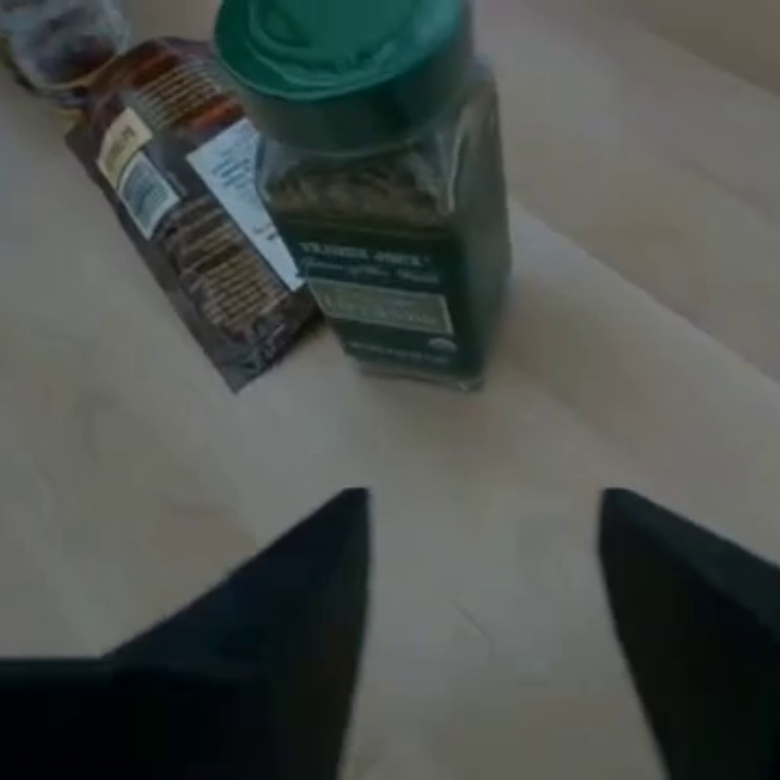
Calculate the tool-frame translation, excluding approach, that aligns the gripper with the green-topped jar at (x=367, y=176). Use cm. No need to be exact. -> left by 2 cm, up by 5 cm
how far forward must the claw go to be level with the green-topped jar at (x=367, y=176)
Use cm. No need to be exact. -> around 4 cm
